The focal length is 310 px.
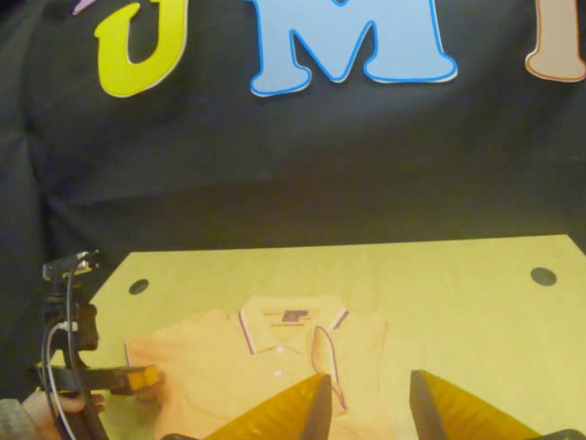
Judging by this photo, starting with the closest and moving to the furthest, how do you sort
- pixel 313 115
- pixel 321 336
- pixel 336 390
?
1. pixel 336 390
2. pixel 321 336
3. pixel 313 115

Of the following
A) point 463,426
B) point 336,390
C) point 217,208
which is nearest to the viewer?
point 463,426

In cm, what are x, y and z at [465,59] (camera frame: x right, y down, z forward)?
(29.0, -35.2, 42.7)

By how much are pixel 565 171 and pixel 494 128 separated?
0.207m

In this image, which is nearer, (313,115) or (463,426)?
(463,426)

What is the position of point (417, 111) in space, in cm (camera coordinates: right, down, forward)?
(22.0, -23.7, 50.7)

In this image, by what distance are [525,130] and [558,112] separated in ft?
0.315

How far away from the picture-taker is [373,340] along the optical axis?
393 mm

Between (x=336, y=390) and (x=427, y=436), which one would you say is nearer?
(x=427, y=436)

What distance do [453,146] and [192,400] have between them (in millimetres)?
657

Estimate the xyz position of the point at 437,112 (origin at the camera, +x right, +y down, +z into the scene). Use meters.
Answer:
(0.257, -0.238, 0.497)

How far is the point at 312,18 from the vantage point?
0.460 meters

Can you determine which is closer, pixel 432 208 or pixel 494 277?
pixel 494 277

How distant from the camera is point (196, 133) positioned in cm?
62.7

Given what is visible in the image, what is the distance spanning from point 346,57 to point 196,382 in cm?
64.5

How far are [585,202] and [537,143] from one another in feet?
0.727

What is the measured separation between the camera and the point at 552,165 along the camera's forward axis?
0.462 meters

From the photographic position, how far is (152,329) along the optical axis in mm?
506

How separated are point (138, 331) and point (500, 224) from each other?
31.69 inches

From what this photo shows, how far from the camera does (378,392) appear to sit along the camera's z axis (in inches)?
12.19

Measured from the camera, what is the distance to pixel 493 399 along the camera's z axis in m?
0.245

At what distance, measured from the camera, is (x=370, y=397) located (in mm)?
303

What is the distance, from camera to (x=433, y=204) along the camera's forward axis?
58.1cm
